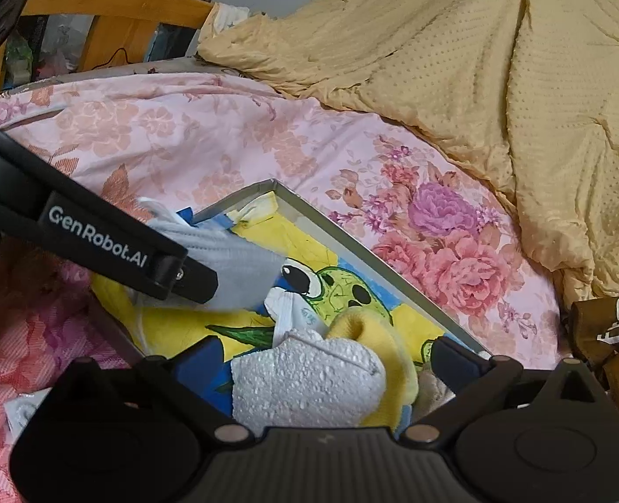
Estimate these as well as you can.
Q: I'd like the distance from the camera to pixel 583,115. In centimetres, please.
A: 58.2 cm.
Q: Point to the tray. Write can't see it for anything that's not in the picture.
A: 353,242
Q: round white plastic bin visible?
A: no
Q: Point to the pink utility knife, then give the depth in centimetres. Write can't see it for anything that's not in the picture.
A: can't see it
Q: I want to know how far the yellow sock is from the camera. In centimetres, please. Write can't see it for anything that's not in the picture.
A: The camera is 17.3 cm from the yellow sock.
Q: Estimate the camera's range to the white nubbly sock. In centimetres, please. Write can't see it for anything that's not in the picture.
A: The camera is 16.4 cm from the white nubbly sock.
